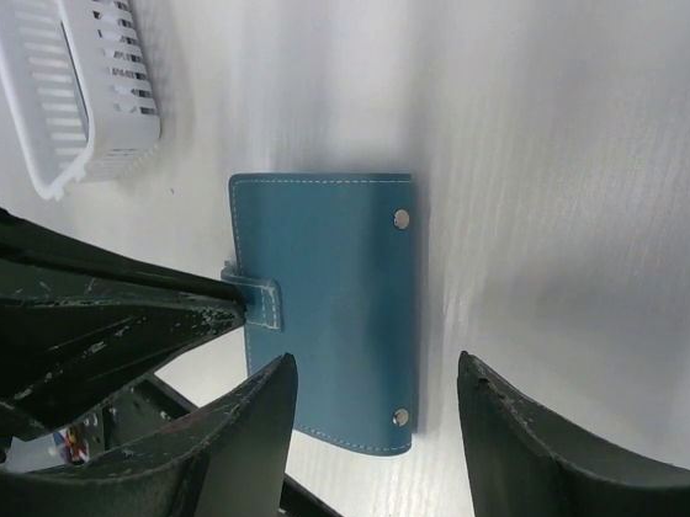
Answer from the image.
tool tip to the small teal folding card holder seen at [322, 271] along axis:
37 millimetres.
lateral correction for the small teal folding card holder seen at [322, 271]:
Left.
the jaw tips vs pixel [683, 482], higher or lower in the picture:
Higher.
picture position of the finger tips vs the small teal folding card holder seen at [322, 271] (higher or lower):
Lower.
